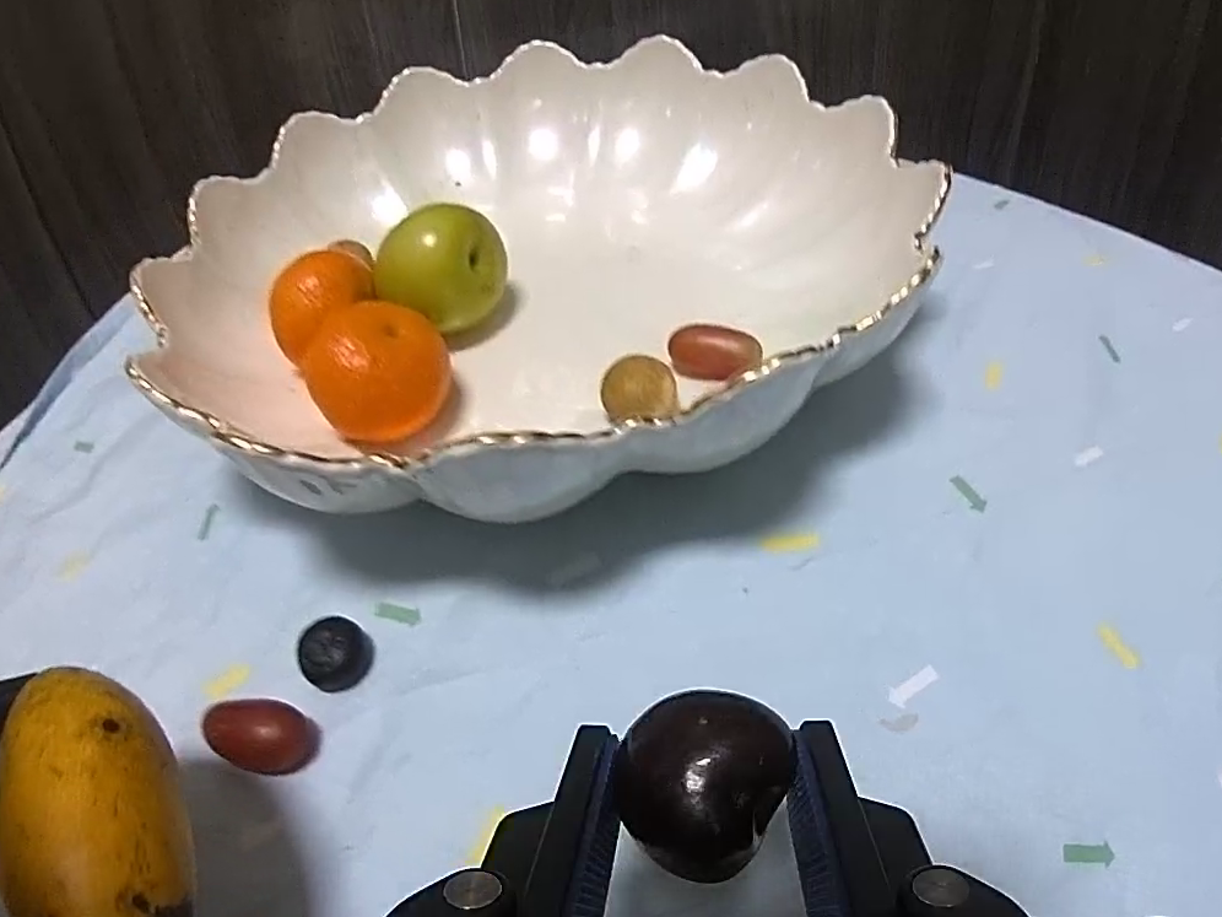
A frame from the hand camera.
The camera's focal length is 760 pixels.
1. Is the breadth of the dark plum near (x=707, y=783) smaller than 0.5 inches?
No.
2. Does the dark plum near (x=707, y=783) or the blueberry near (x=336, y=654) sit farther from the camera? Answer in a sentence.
My answer is the blueberry.
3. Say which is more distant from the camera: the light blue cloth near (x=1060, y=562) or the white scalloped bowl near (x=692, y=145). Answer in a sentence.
The white scalloped bowl is farther.
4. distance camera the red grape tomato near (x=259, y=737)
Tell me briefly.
Roughly 6.4 inches from the viewpoint.
